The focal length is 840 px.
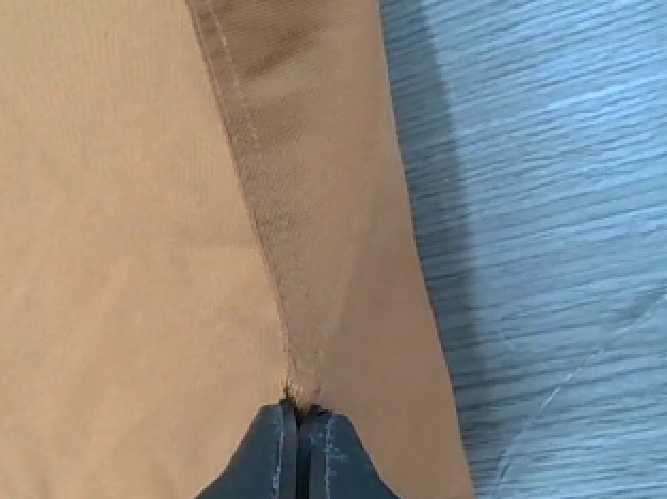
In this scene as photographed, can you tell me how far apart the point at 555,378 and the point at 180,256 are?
11.2 centimetres

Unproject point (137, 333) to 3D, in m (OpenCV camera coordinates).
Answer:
(-0.059, 0.026, 0.251)

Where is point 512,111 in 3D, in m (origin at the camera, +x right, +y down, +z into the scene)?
(0.046, -0.035, 0.222)

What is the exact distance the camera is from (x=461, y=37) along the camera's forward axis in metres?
0.228

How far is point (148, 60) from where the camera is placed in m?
0.251

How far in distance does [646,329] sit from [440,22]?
3.82 inches

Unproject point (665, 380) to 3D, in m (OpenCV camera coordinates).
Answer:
(0.082, 0.032, 0.204)

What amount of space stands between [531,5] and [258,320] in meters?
0.110

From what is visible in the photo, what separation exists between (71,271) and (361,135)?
11.0 centimetres

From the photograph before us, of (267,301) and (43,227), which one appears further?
(43,227)

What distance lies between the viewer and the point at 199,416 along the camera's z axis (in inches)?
9.49

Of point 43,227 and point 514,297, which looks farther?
point 43,227

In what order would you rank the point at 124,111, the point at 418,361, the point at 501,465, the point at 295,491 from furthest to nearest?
the point at 124,111 → the point at 501,465 → the point at 418,361 → the point at 295,491

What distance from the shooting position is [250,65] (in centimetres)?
21.8

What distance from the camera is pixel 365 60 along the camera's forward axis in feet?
0.687

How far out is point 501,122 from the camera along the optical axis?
0.731ft

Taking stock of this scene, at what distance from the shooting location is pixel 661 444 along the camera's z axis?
0.203 m

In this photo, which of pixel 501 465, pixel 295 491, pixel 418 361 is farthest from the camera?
pixel 501 465

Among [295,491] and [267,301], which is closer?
[295,491]

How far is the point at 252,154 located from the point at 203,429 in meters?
0.082

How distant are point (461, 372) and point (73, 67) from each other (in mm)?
150

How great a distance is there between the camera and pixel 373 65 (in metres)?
0.209

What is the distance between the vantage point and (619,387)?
8.18 inches
